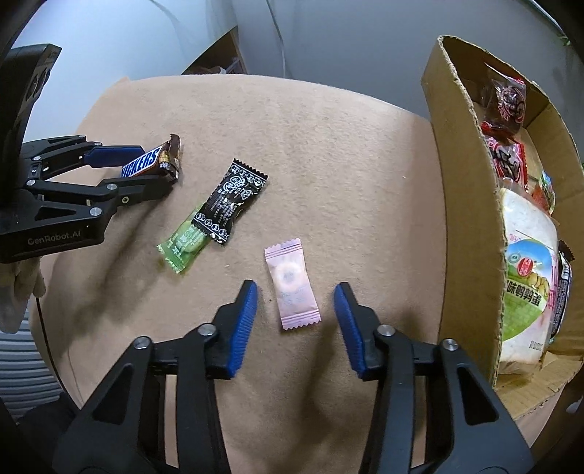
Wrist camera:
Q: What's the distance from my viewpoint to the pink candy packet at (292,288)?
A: 12.1cm.
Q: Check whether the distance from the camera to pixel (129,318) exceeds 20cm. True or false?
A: False.
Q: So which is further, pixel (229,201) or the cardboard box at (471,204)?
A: Pixel (229,201).
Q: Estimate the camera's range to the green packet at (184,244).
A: 13.2cm.
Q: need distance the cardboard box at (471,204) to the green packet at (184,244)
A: 16.7cm.
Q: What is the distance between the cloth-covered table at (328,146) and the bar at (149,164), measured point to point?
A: 12.9cm.
